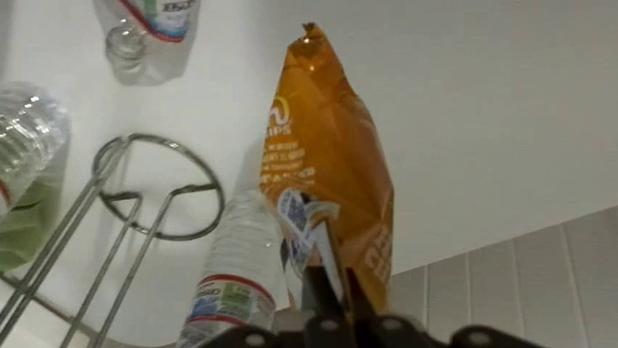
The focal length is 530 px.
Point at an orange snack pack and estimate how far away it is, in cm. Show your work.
Location: (324, 184)
Edge pixels: (262, 191), (382, 157)
Apparent size = √((382 − 262)² + (191 − 157)²) = 125 px
Actual size ≈ 4.0 cm
Distance from the camera = focal length × actual size ÷ apparent size = 530 × 4.0 ÷ 125 = 17.0 cm
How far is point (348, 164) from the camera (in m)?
0.162
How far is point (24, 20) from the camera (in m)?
0.391
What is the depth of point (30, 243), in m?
0.545
